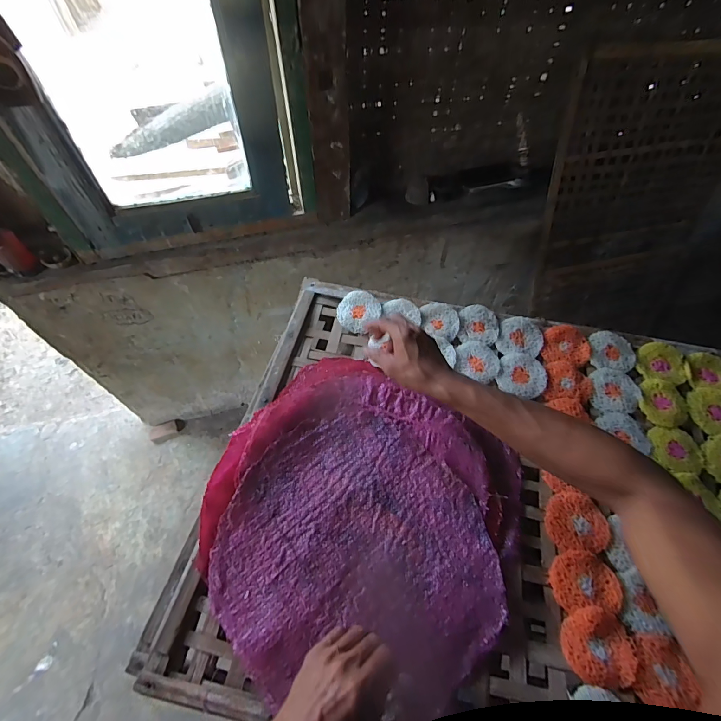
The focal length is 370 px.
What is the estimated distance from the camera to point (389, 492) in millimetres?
519

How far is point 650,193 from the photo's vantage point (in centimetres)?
113.1

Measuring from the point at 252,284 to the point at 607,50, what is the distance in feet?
3.33

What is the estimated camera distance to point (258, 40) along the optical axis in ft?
2.11

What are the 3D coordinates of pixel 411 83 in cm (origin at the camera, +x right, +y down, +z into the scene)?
(11.5, -62.7, 82.8)

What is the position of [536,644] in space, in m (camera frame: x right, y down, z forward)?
(0.206, 0.334, 0.445)

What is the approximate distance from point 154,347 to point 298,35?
2.873 feet

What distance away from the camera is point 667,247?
1269 millimetres

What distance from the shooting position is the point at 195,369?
1246mm

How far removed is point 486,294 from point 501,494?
0.94m

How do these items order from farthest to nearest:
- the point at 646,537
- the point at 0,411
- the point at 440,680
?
the point at 0,411, the point at 440,680, the point at 646,537

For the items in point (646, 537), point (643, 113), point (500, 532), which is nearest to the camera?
point (646, 537)

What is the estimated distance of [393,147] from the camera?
92.6cm

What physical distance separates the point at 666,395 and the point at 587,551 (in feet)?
0.92

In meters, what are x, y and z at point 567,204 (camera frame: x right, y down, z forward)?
(0.595, -0.451, 1.072)

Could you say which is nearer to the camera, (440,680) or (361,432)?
(440,680)

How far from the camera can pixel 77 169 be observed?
700 millimetres

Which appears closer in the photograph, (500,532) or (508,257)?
(500,532)

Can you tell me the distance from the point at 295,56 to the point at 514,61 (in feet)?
1.69

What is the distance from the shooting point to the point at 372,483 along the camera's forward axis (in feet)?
1.72

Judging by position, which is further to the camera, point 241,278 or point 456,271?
point 456,271

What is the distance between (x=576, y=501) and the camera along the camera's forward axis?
0.51 m

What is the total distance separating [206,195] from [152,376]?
692 millimetres
